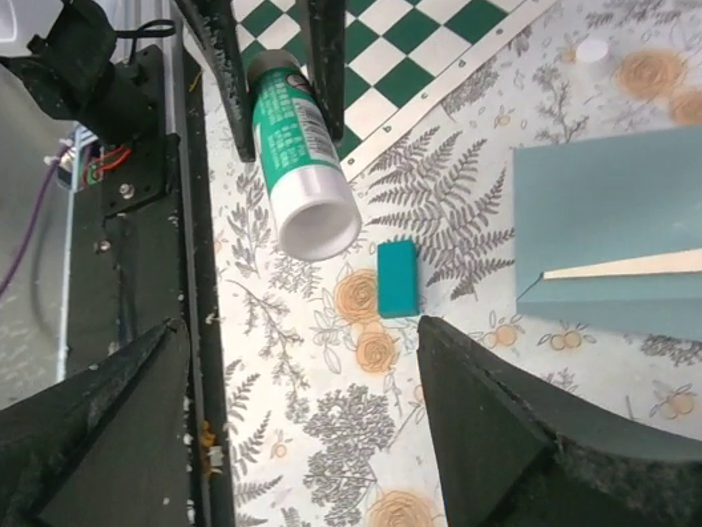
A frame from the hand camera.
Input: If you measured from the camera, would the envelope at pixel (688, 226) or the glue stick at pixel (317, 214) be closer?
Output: the glue stick
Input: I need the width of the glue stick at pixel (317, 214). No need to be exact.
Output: around 2 centimetres
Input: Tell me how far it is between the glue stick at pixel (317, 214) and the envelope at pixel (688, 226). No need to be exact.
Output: around 29 centimetres
